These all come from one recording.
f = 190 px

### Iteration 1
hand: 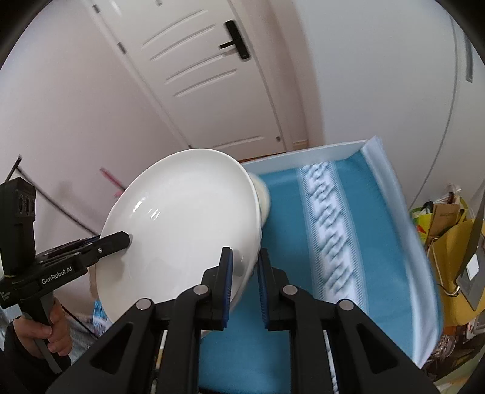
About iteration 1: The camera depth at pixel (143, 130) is 1040 millimetres.

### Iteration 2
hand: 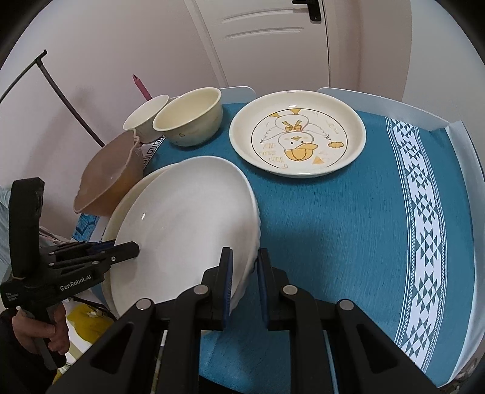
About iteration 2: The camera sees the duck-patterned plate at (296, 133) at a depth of 231 millimetres.
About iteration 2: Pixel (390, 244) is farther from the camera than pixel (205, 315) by 81 millimetres.

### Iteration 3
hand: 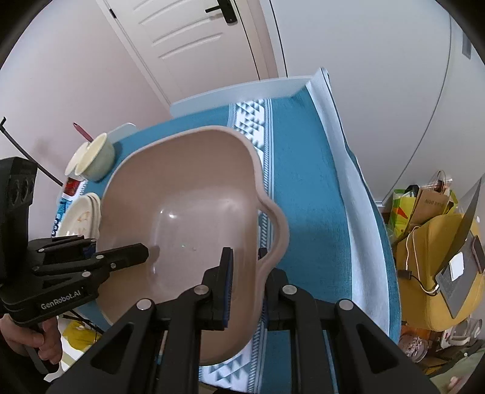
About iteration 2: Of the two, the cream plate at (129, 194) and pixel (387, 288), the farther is the cream plate at (129, 194).

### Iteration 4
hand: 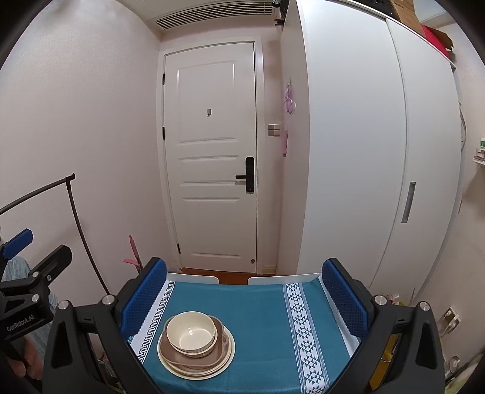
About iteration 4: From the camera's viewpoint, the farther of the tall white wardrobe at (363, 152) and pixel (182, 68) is pixel (182, 68).
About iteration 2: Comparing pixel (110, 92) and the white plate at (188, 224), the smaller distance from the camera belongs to the white plate at (188, 224).
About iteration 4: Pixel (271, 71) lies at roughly 1099 millimetres from the camera.
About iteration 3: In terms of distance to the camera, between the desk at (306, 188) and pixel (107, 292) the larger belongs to the desk at (306, 188).
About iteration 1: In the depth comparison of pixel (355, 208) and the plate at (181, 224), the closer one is the plate at (181, 224).
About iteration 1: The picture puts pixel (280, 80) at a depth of 934 millimetres.
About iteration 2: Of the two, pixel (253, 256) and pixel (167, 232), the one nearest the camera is pixel (253, 256).
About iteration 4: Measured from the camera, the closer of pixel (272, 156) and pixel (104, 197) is pixel (104, 197).
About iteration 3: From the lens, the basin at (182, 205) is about 173 millimetres away.
